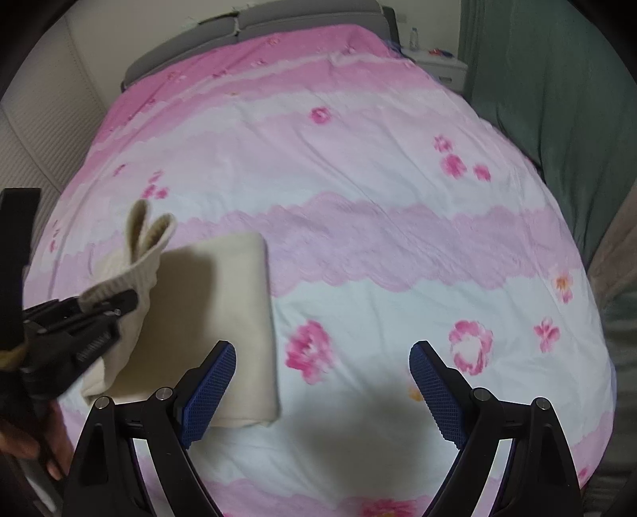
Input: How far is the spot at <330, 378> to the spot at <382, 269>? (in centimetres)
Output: 13.9 cm
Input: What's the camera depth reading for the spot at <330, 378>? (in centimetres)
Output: 24.8 cm
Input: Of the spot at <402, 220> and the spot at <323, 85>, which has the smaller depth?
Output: The spot at <402, 220>
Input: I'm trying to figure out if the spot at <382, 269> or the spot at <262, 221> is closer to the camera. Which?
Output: The spot at <382, 269>
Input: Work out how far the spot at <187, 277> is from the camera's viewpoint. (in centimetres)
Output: 30.1 cm
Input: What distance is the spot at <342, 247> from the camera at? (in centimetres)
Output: 30.3 cm
